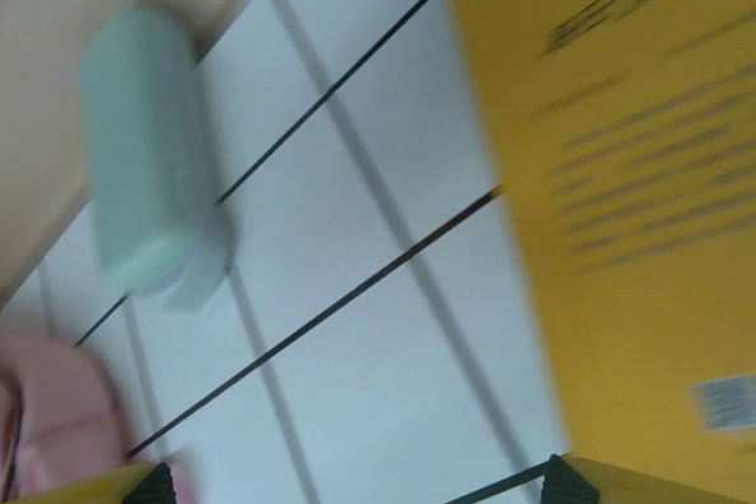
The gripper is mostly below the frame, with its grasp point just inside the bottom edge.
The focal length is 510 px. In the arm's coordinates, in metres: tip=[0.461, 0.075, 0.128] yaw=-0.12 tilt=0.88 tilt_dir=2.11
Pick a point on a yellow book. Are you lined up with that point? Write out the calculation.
Yellow book: at (628, 220)
Spot straight below the gripper: (542, 441)
Offset right in the picture: about 0.039 m
Offset up in the picture: about 0.071 m
Picture right, in the arm's axes = (cos(yaw), sin(yaw)) = (cos(-0.12), sin(-0.12)) = (0.993, -0.120)
Picture up, in the arm's axes = (-sin(yaw), cos(yaw)) = (0.120, 0.993)
Move = offset right * picture right + offset up * picture up = 0.039 * (0.993, -0.120) + 0.071 * (0.120, 0.993) = (0.047, 0.066) m
Target = tip + move = (0.461, 0.075) + (0.047, 0.066) = (0.508, 0.141) m
Distance to move = sqrt(0.047^2 + 0.066^2) = 0.081 m
Lined up (within 0.02 m)? 0.081 >= 0.02, so no
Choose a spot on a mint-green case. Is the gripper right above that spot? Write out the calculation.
Mint-green case: at (143, 169)
Spot straight below the gripper: (542, 441)
Offset right in the picture: about -0.177 m
Offset up in the picture: about 0.139 m
Picture right, in the arm's axes = (cos(yaw), sin(yaw)) = (cos(-0.12), sin(-0.12)) = (0.993, -0.120)
Picture up, in the arm's axes = (-sin(yaw), cos(yaw)) = (0.120, 0.993)
Move = offset right * picture right + offset up * picture up = -0.177 * (0.993, -0.120) + 0.139 * (0.120, 0.993) = (-0.159, 0.159) m
Target = tip + move = (0.461, 0.075) + (-0.159, 0.159) = (0.302, 0.234) m
Distance to move = sqrt((-0.159)^2 + 0.159^2) = 0.225 m
Lined up (within 0.02 m)? 0.225 >= 0.02, so no
